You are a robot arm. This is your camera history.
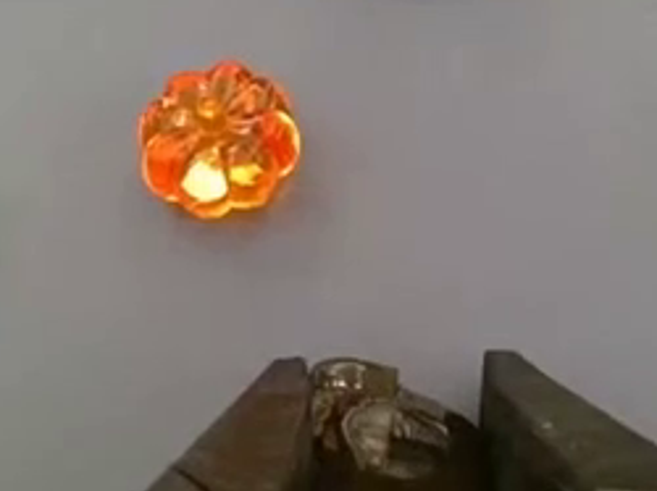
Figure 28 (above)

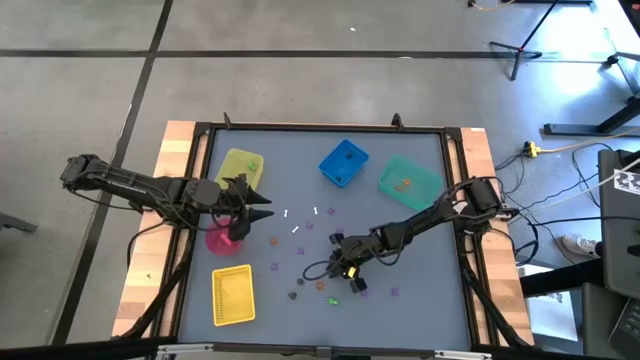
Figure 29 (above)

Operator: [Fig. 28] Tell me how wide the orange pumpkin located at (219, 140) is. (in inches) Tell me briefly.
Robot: Something like 0.9 in.
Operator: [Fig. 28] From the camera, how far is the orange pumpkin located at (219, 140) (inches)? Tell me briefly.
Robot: About 4.8 in from the camera.
